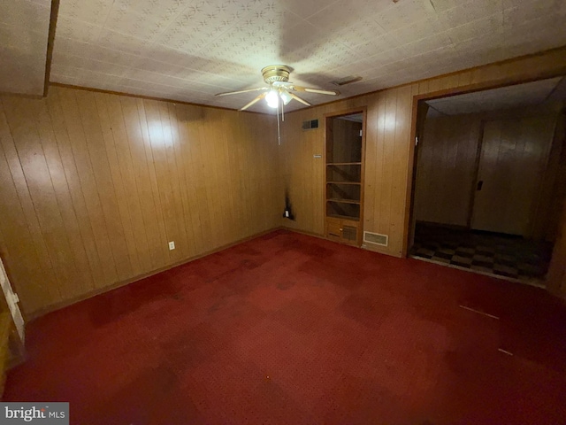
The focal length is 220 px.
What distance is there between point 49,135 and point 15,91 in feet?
1.28

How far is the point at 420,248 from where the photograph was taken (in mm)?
3574

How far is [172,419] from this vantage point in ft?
4.17

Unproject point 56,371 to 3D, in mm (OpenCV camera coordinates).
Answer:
(-1668, 1167, 1612)

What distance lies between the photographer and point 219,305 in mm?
2318

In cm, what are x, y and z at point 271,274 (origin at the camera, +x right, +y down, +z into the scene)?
(-15, 82, 288)

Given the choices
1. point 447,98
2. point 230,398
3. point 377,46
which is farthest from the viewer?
point 447,98

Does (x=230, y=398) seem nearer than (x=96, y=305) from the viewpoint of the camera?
Yes

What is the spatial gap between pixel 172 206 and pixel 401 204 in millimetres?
3257

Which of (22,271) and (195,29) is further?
(22,271)

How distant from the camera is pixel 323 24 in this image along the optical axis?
1.48m

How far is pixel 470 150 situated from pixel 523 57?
259cm

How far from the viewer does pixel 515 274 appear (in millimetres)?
2617

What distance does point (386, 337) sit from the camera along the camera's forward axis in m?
1.79

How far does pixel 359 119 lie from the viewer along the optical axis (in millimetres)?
4602

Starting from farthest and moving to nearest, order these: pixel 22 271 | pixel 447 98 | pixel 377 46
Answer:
pixel 447 98, pixel 22 271, pixel 377 46

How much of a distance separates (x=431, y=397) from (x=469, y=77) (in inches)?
118

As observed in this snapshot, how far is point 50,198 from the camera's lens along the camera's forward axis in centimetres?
225

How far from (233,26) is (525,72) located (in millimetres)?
2703

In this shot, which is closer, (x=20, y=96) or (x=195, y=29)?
(x=195, y=29)

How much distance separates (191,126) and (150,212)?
1.34m

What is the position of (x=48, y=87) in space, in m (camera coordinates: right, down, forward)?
(-2.17, -1.16, 2.03)

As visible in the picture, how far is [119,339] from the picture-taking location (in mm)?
1907
